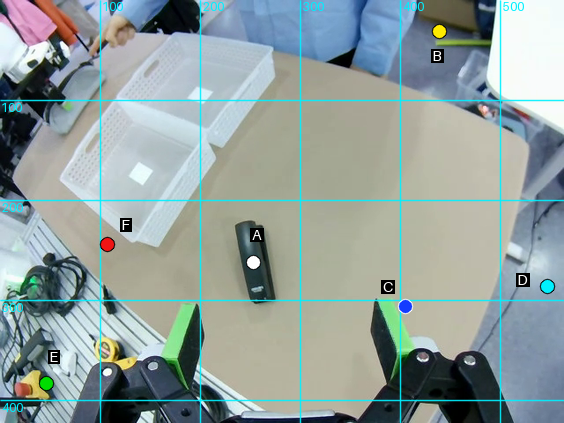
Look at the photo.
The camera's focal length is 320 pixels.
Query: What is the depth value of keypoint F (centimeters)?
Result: Keypoint F has a depth from the camera of 55.8 centimeters.
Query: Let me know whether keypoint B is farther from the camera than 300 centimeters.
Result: no
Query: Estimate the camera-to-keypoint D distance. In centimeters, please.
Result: In this image, the depth of keypoint D is roughly 109.2 centimeters.
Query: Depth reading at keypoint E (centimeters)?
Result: Along the camera's viewing axis, keypoint E is 60.3 centimeters out.
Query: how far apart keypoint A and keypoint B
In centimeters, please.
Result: The segment joining keypoint A and keypoint B has a length of 216.9 centimeters.
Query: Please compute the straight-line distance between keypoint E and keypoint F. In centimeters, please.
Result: Between keypoint E and keypoint F, the distance is 49.4 centimeters.
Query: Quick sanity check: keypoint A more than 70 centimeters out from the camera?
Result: no
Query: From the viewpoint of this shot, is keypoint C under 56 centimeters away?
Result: yes
